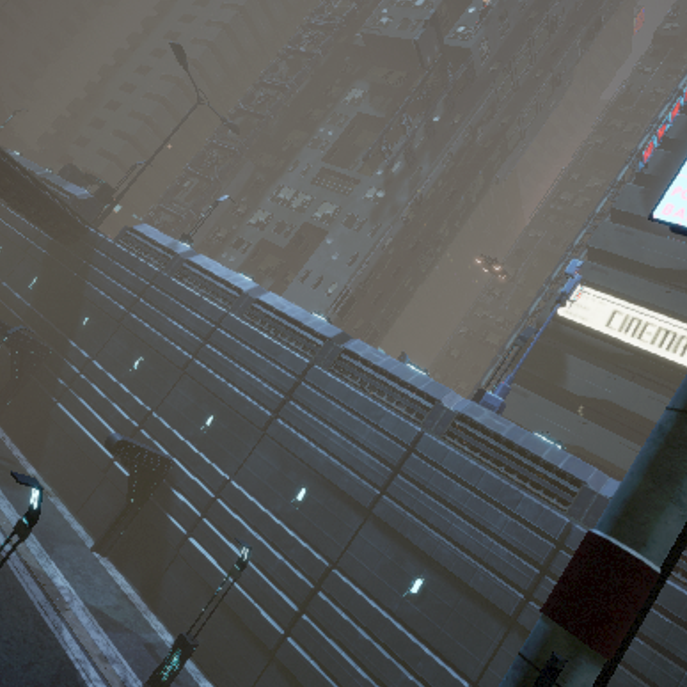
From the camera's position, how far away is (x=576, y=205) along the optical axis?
68843 millimetres

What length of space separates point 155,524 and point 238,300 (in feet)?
37.0

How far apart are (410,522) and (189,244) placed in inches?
886

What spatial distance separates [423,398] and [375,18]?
44.4m

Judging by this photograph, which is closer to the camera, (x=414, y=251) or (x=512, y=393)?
(x=512, y=393)

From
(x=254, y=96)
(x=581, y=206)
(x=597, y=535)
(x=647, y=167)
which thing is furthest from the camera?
(x=581, y=206)

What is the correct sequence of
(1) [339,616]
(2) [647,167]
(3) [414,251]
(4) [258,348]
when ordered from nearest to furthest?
(1) [339,616] < (4) [258,348] < (2) [647,167] < (3) [414,251]

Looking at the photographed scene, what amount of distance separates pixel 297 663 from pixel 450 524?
7.14m

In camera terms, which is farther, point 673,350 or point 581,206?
point 581,206

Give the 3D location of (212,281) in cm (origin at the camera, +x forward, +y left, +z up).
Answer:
(3009, 697, 326)

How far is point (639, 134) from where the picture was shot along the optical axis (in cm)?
6930

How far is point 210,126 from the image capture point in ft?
244

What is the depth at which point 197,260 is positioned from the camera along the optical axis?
3165 cm

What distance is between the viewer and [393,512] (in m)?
20.5

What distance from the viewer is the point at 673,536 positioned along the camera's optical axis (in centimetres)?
632

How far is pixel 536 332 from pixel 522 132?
37.2 meters

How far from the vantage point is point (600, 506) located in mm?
18477

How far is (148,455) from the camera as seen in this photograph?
23.7m

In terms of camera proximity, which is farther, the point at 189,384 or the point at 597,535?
the point at 189,384

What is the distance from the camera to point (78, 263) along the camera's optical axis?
113 feet

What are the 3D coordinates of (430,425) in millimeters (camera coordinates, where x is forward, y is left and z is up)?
(21927, -3354, -3176)

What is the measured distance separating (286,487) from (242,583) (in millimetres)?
3930

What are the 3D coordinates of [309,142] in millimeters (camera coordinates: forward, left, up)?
(53602, 3182, 18720)
